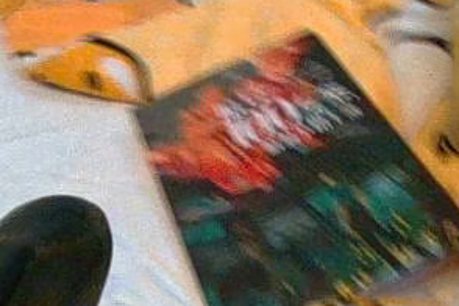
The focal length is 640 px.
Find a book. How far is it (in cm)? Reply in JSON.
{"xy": [300, 197], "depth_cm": 35.6}
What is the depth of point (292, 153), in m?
0.379
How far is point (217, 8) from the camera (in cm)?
50.4
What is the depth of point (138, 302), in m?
0.333
